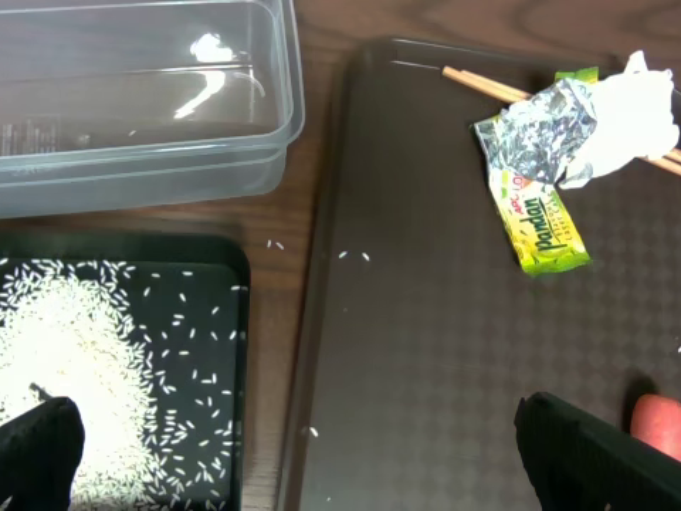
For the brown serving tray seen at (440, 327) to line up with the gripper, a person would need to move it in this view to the left.
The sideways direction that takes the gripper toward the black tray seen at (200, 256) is left.
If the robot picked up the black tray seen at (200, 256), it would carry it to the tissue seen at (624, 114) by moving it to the right in the frame.
